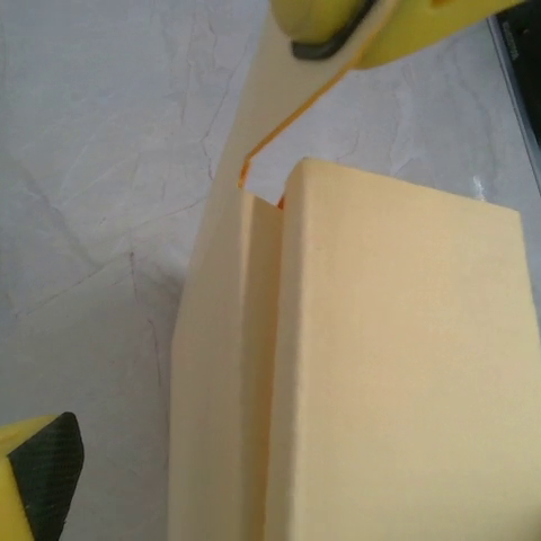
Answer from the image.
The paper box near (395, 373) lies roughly 0.044 m from the fingertips.
